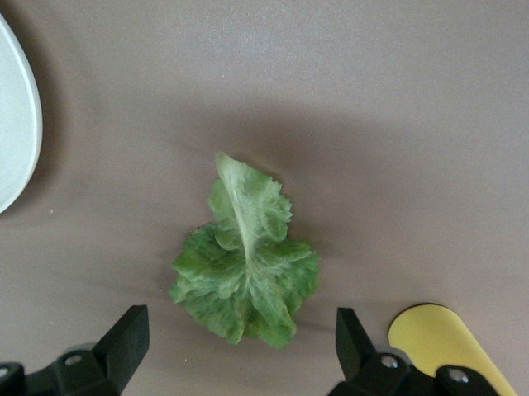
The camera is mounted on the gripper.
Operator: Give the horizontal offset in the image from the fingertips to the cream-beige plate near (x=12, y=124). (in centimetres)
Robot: 17.2 left
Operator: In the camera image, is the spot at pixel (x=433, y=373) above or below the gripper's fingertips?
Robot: below
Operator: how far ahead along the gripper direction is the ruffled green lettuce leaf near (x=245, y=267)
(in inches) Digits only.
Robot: 3.4
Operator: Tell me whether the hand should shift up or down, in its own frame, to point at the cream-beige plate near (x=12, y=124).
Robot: up
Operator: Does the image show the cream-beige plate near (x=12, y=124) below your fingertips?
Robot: no
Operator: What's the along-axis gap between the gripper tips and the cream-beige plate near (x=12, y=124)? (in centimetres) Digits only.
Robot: 7.9
